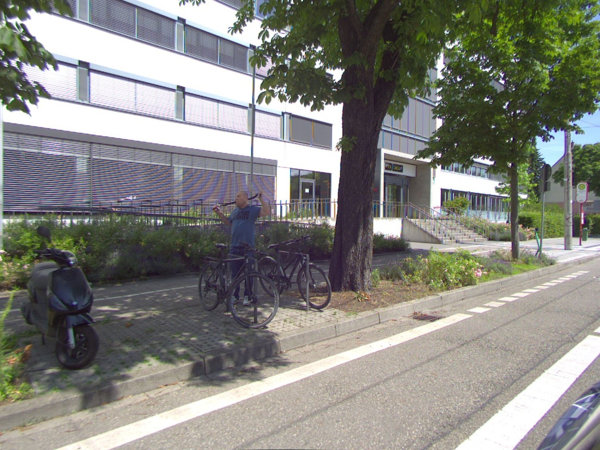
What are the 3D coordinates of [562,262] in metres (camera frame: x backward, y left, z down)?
(-13.17, -8.98, 1.22)

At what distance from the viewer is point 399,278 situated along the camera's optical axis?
8.62m

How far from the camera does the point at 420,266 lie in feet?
30.0

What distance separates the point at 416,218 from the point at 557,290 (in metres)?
17.8

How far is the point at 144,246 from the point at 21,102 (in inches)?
199

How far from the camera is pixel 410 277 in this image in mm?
8196

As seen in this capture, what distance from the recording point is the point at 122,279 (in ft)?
25.9

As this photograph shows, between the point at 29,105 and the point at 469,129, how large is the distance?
11800 millimetres

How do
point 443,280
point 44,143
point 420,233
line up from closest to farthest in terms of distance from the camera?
point 443,280
point 44,143
point 420,233

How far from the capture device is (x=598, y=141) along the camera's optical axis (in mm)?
37451

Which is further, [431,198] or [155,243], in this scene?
[431,198]

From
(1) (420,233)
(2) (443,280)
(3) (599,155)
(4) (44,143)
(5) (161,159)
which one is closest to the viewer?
(2) (443,280)

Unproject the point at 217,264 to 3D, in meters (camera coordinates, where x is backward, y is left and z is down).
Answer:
(-5.63, 1.26, 0.57)

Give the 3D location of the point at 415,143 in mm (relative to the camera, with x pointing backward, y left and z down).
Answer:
(-29682, -9103, -6213)

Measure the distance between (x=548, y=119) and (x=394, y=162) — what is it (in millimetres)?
14252

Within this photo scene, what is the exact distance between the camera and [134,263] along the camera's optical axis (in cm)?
812

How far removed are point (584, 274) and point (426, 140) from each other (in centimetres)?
676

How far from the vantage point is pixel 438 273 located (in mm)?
8600

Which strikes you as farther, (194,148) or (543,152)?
(543,152)

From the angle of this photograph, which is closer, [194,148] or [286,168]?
[194,148]

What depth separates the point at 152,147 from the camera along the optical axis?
1604 cm

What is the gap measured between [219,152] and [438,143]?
10.1 metres

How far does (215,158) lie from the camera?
1817cm
